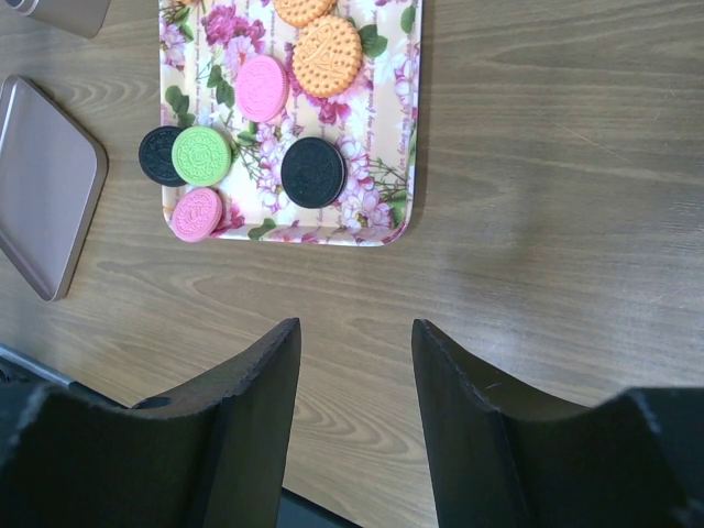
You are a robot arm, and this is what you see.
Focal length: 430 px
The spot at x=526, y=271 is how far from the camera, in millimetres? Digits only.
241
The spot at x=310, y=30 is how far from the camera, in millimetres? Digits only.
272
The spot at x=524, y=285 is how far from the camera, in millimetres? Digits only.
243
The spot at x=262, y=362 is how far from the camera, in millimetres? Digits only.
103
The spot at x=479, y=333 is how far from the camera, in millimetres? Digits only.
257
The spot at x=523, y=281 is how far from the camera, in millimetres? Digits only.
242
